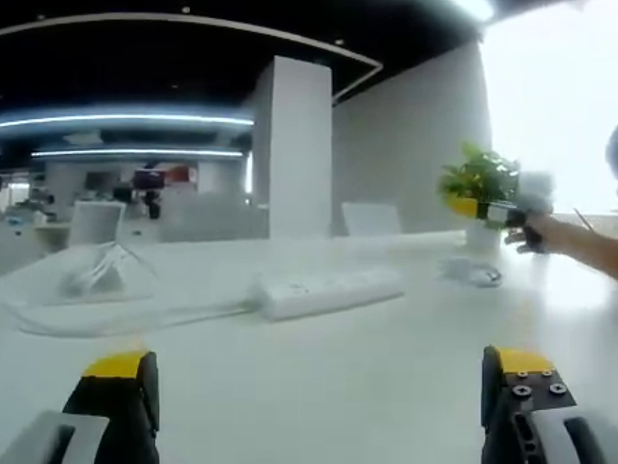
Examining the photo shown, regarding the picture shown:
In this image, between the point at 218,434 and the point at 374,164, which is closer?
the point at 218,434

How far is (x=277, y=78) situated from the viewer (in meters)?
2.658

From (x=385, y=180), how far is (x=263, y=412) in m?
3.222

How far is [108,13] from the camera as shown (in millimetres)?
1538

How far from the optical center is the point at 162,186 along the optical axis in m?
4.226

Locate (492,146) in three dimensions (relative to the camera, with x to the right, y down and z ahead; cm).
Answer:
(147.6, -67.6, 195.1)

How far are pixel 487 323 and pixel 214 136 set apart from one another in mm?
4834

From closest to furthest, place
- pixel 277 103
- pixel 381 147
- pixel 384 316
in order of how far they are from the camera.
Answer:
pixel 384 316
pixel 277 103
pixel 381 147

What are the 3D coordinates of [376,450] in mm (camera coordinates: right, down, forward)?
(33, 113, 117)

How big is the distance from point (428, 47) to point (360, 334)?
3021 millimetres

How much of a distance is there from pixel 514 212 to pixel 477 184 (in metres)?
0.493

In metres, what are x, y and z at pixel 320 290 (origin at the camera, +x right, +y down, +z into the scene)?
(0.014, 0.069, 0.343)

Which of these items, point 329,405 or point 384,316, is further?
point 384,316

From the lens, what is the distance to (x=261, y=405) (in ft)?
0.523

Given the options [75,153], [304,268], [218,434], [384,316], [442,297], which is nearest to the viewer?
[218,434]

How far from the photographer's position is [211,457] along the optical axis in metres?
0.108

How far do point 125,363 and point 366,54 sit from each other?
3.313 m

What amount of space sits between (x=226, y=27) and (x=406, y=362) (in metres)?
2.898

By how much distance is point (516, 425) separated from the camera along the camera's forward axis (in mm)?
50

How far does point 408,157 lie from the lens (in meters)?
2.844

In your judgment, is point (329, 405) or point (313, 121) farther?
point (313, 121)

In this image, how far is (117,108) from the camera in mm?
3383

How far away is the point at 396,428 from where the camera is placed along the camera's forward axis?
13.3 centimetres
